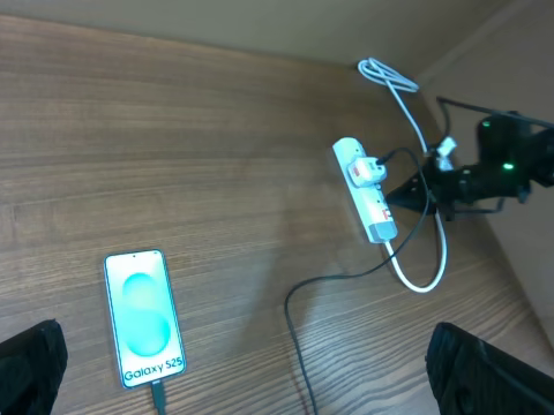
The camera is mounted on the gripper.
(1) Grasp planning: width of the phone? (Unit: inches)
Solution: Close to 3 inches.
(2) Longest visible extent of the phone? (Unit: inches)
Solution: Around 6 inches, longest side.
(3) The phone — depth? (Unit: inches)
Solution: About 16 inches.
